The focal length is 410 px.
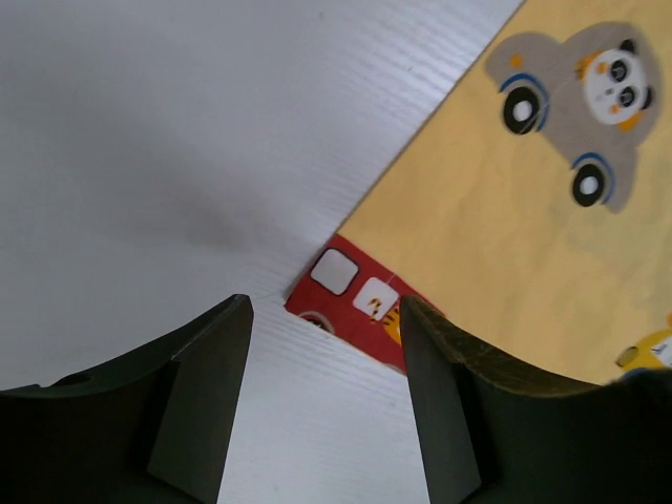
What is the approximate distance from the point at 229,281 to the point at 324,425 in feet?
0.304

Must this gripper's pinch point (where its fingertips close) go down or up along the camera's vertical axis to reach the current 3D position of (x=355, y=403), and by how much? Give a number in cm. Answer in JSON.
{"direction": "down", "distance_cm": 5.7}

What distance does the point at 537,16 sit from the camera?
0.151 meters

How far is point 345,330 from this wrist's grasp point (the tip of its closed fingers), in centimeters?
4.4

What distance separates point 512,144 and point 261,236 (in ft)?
0.359

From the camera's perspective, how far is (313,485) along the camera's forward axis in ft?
0.733

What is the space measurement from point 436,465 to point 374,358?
0.338 ft

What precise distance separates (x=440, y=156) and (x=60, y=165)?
0.141 m

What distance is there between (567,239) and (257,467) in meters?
0.190

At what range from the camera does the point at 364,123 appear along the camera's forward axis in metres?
0.156

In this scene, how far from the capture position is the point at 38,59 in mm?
132

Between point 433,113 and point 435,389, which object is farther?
point 433,113

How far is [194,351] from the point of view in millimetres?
92

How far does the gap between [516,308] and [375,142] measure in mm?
107

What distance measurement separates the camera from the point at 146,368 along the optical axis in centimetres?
8.2

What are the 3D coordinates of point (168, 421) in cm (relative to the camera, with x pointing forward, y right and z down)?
(7.8, -3.3, 3.1)

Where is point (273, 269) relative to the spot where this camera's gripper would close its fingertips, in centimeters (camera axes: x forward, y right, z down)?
(2.2, -2.1, -1.1)

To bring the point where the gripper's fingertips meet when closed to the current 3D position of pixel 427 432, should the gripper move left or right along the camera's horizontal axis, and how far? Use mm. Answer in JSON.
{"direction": "right", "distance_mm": 28}

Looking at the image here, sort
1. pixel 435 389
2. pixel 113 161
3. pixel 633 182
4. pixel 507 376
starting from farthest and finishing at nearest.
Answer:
1. pixel 633 182
2. pixel 113 161
3. pixel 435 389
4. pixel 507 376

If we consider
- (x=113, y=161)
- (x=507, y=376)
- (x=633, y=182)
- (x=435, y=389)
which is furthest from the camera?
(x=633, y=182)

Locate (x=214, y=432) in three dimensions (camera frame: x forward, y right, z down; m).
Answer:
(0.106, -0.032, 0.045)

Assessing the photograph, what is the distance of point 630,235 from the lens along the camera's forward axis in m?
0.193

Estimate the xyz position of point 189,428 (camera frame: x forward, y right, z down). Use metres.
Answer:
(0.088, -0.032, 0.037)

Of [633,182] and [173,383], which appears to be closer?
[173,383]

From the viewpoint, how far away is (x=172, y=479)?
0.262 feet

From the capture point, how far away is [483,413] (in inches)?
2.52

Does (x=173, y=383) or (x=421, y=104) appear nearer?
(x=173, y=383)
